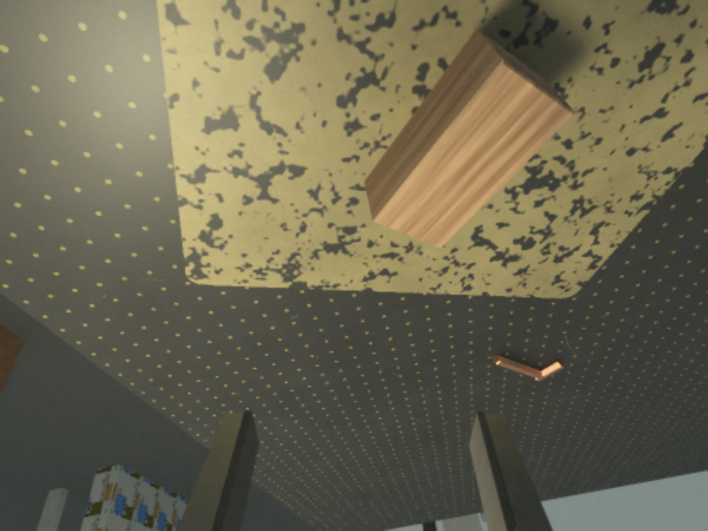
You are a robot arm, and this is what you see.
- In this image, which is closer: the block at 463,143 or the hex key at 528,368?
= block
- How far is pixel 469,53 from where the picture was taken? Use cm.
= 17.8
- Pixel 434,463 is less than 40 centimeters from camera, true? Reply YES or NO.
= NO
